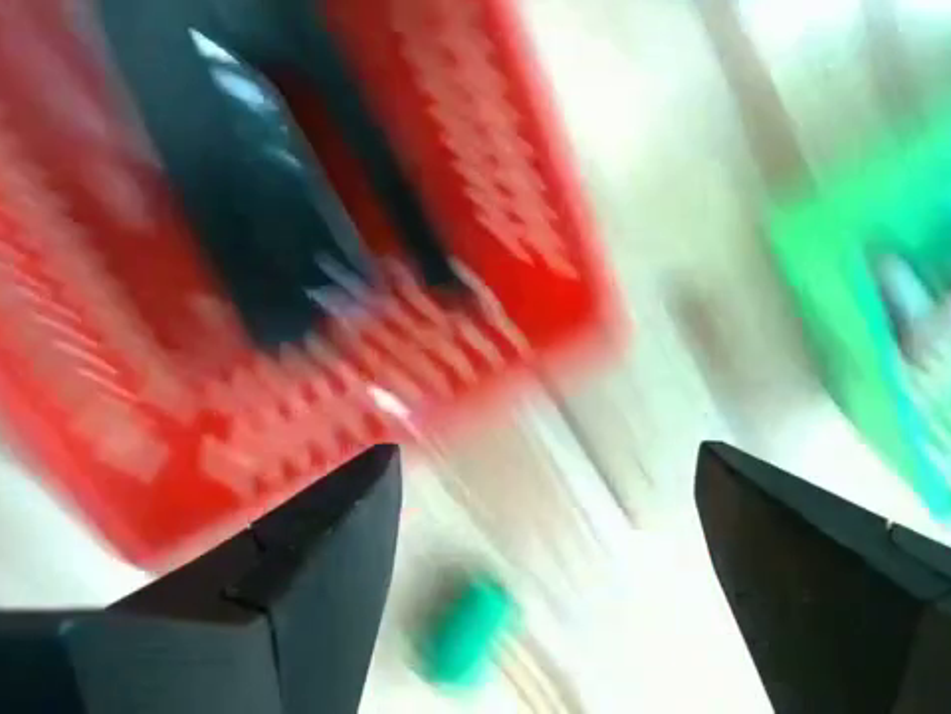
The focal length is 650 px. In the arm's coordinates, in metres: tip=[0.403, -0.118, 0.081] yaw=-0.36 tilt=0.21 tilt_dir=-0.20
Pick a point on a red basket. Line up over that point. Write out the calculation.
Red basket: pixel (24, 248)
Where the gripper would land: (475, 333)
Gap right in the picture ≈ -0.108 m
Gap up in the picture ≈ 0.029 m
Picture right, in the arm's axes = (cos(yaw), sin(yaw)) = (cos(-0.36), sin(-0.36)) = (0.936, -0.352)
Picture up, in the arm's axes = (-sin(yaw), cos(yaw)) = (0.352, 0.936)
Move = gap right × picture right + gap up × picture up = -0.108 × (0.936, -0.352) + 0.029 × (0.352, 0.936) = (-0.091, 0.065) m
Goal = tip + move = (0.403, -0.118) + (-0.091, 0.065) = (0.312, -0.053) m
Distance to move = √((-0.091)² + 0.065²) = 0.112 m
Lined up before moving (within 0.02 m)? 0.112 ≥ 0.02, so no
